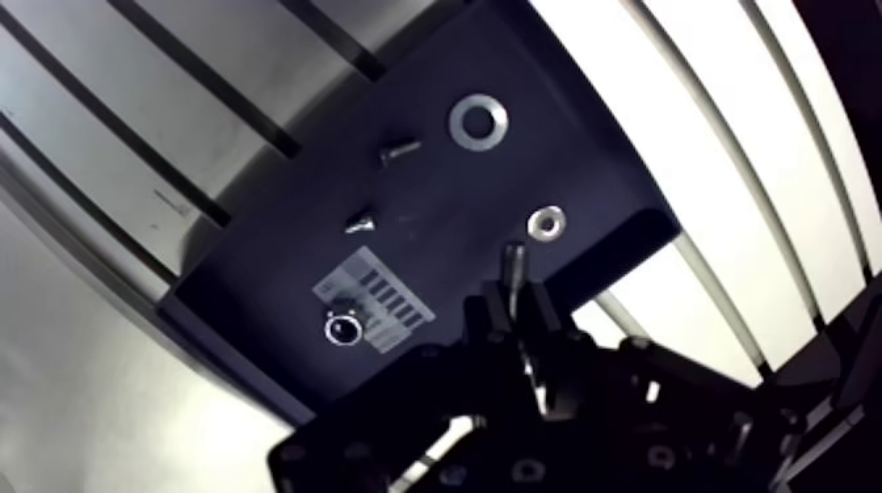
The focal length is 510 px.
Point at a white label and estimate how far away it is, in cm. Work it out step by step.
Location: (372, 304)
Opposite edges: (337, 266), (407, 336)
Span in the image = √((407 - 337)² + (336 - 266)²) = 99 px
True span ≈ 4.9 cm
Depth = focal length × true span / span in the image = 510 × 4.9 / 99 = 25.2 cm
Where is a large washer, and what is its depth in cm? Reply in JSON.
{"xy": [477, 122], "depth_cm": 19.9}
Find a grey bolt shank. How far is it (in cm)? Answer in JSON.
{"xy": [516, 266], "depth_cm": 16.9}
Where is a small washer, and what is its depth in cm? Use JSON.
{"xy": [545, 223], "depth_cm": 21.9}
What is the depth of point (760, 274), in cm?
23.6
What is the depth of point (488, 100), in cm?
19.2
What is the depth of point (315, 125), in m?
0.205
